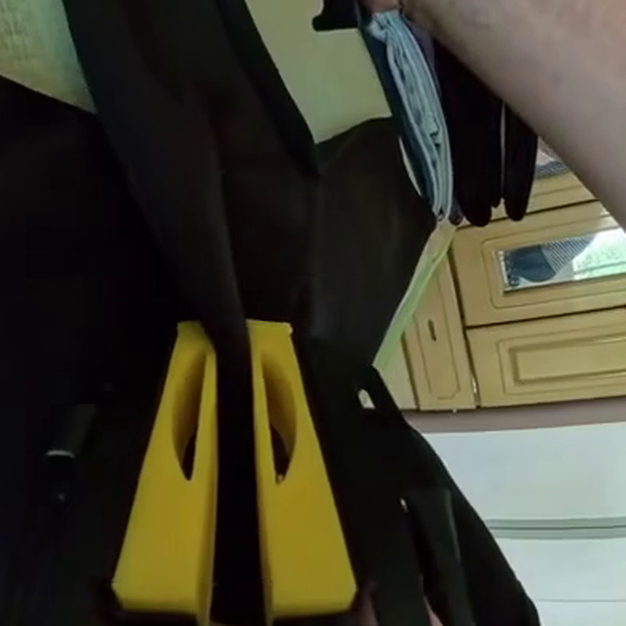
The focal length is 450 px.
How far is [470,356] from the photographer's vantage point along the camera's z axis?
2024 mm

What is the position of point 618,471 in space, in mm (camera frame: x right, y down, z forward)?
(1471, 702, 1789)

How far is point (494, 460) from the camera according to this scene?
2052mm

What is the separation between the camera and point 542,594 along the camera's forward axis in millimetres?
2195

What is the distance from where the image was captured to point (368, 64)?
767mm

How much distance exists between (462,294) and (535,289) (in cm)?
31.9

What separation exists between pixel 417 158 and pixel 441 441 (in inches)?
64.05

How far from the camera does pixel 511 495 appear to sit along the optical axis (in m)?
2.081

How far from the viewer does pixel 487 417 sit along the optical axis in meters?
2.062

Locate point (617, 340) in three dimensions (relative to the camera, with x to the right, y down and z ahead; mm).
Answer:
(1301, 95, 1692)

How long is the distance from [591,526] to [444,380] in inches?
44.61

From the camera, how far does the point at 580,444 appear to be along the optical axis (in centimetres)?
182.8

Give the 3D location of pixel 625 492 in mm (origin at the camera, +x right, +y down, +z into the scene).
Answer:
(1556, 821, 1810)

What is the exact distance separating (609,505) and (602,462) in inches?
11.68

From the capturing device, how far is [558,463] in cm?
190.9

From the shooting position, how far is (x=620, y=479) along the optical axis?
1.799 metres

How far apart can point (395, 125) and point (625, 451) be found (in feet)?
6.074

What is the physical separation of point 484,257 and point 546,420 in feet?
2.604
